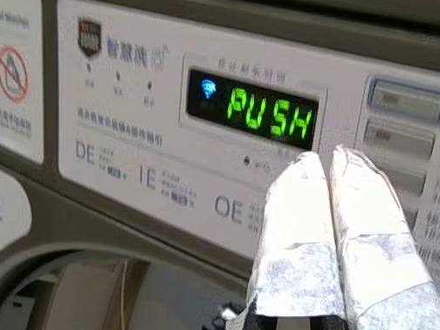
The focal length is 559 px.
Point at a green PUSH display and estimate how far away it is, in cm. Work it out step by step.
Pixel: (252, 110)
Edges: (245, 132), (257, 85)
Span in pixels = √((257 − 245)² + (132 − 85)²) = 49 px
Real span ≈ 2.3 cm
Depth = focal length × real span / span in pixels = 559 × 2.3 / 49 = 26.2 cm
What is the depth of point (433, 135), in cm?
22.0
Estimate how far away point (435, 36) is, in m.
0.21
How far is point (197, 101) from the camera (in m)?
0.28
